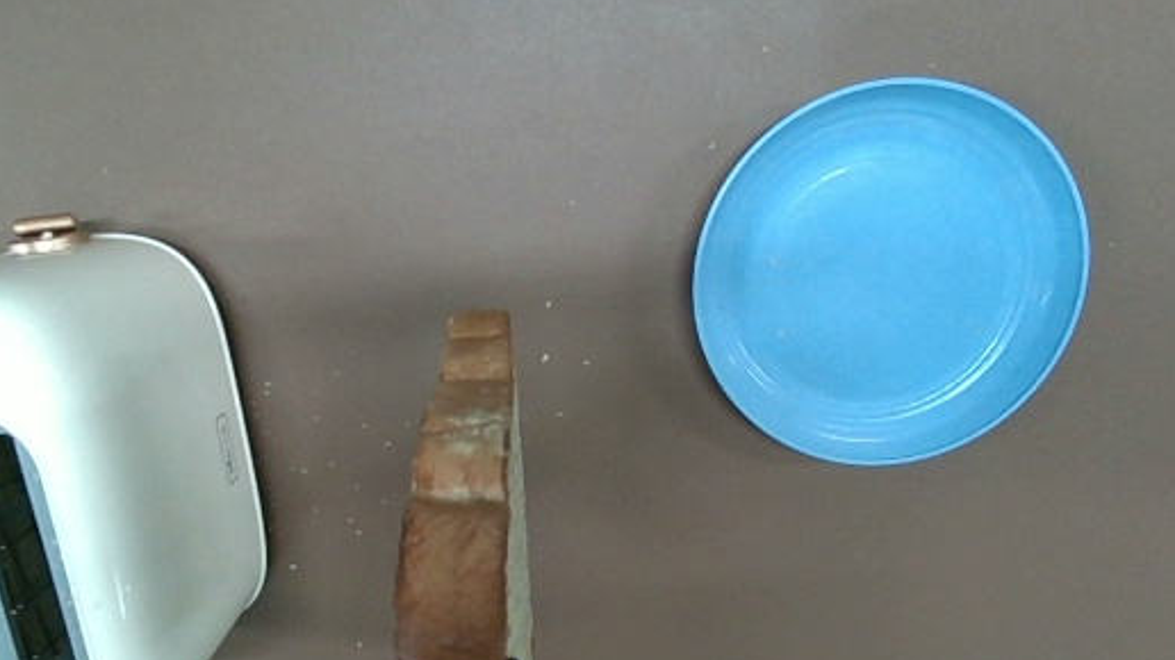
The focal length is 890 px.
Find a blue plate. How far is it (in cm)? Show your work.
Location: (896, 251)
Opposite edges: (695, 270), (1087, 270)
Span in the image = 1087 − 695 = 392 px
Physical span ≈ 19.7 cm
Distance from the camera = focal length × physical span / span in the image = 890 × 19.7 / 392 = 44.7 cm
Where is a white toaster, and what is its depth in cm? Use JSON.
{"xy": [14, 426], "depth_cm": 34.0}
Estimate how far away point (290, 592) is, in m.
0.536
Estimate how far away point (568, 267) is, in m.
0.477
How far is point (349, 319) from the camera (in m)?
0.490
